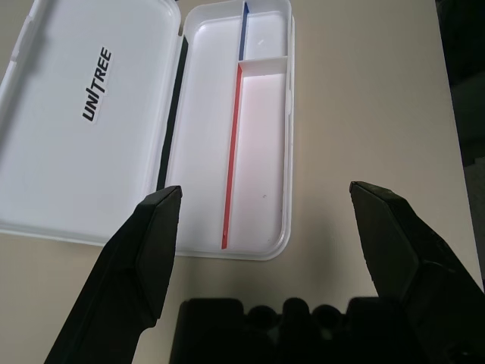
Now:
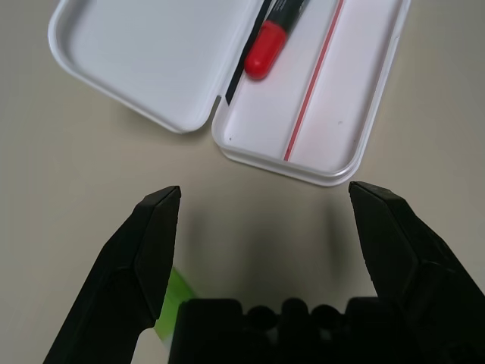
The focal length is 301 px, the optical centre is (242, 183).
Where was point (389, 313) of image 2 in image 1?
on the gripper
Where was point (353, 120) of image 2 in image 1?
[275, 193]
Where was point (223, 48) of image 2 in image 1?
[143, 155]
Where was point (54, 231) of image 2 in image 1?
out of view
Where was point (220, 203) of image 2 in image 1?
[175, 303]
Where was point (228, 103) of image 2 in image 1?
hidden
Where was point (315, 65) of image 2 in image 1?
[230, 150]
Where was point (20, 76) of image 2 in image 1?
out of view
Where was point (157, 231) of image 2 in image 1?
on the gripper
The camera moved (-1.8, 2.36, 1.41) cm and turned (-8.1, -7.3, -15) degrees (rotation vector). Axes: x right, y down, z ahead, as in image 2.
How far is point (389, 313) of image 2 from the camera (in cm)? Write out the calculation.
Same point in image 1: it moves with the camera, so can't triangulate
Depth by eye ≈ 6.0 cm
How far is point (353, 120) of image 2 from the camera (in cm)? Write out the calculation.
Same point in image 1: (275, 193)
Lens distortion: small
Without the rotation = (275, 193) rotated by (8.1, 7.3, 15) degrees = (316, 164)
Parallax in y = 164 - 120 = 44 px
Pixels from centre = 164 - 183 = -19 px
Depth = (focal length × move down - pixels from centre × move ahead) / parallax = (301 × 2.36 - (-19) × 1.41) / 44 = (710.36 - (-26.79)) / 44 = 737.15 / 44 = 16.8 cm
